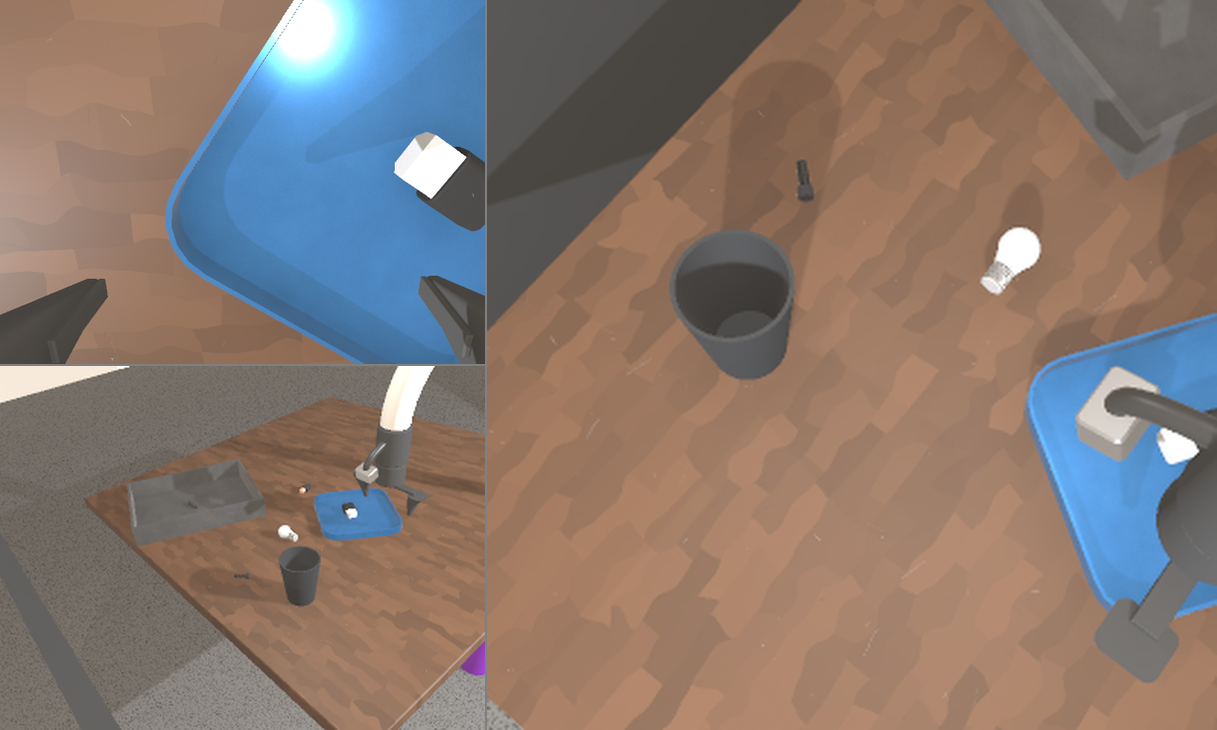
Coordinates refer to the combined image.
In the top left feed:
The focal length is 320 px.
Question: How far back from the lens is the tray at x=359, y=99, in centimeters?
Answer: 13.4 cm

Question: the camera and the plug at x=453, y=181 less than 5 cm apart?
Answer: No

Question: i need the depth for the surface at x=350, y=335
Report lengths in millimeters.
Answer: 174 mm

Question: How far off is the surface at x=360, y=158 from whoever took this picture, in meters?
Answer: 0.142 m

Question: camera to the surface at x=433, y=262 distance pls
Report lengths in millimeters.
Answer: 156 mm

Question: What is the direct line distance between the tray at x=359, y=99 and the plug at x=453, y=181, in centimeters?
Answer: 5.2 cm

